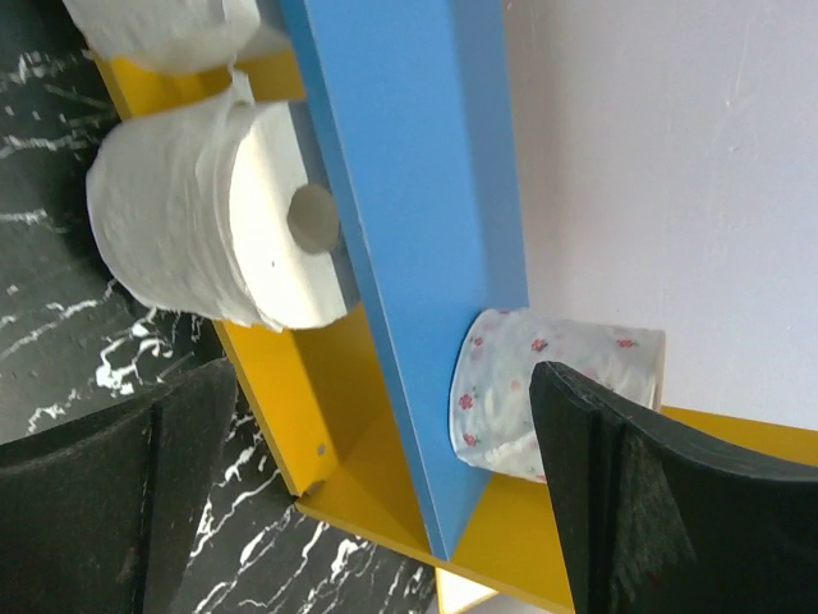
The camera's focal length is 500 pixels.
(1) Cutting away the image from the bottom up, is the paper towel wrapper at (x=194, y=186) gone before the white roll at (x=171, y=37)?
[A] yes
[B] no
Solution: [A] yes
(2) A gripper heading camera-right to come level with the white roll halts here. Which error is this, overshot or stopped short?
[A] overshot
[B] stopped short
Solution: [A] overshot
